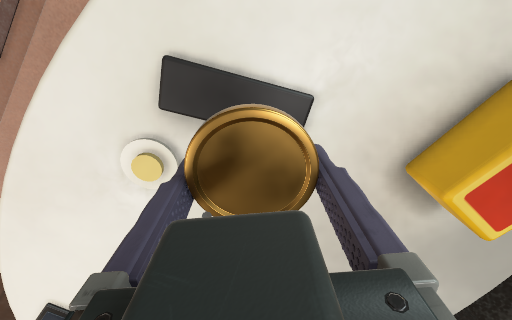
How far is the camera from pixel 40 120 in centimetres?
32.5

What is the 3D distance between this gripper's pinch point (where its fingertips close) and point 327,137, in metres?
0.205

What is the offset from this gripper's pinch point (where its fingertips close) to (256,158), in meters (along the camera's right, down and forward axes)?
(0.002, -0.001, -0.044)

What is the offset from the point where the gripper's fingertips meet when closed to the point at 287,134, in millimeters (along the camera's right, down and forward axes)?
(18, -13, -49)

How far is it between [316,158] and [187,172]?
0.229ft

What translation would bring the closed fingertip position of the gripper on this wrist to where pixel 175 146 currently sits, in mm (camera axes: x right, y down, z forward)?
(-117, -20, 175)

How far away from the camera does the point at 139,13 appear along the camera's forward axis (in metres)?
0.271

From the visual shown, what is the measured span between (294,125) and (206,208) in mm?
70

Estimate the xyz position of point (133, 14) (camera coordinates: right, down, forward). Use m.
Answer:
(-0.143, -0.170, 0.272)

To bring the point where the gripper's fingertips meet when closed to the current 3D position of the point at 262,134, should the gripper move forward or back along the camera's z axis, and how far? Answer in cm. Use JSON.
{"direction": "back", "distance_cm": 4.9}

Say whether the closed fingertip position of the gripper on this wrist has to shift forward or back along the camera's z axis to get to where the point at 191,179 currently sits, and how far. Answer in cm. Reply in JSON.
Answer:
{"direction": "back", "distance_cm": 4.0}

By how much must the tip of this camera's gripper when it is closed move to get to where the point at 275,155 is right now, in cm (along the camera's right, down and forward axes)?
(1.2, -0.2, -4.4)

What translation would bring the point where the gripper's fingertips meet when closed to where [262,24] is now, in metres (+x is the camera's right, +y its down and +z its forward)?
(0.010, -0.162, 0.109)

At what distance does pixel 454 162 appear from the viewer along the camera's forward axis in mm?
296

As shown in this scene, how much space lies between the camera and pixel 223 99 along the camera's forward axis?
0.995ft

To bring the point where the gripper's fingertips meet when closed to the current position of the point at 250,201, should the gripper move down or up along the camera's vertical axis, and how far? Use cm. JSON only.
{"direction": "down", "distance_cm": 2.5}

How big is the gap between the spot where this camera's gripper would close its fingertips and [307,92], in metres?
0.184

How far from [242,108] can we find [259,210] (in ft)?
0.205

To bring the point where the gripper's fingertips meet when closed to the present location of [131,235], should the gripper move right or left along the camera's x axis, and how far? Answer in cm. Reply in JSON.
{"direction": "left", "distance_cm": 4.8}

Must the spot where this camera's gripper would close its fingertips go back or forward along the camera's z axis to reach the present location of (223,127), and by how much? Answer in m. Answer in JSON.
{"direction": "back", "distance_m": 0.051}
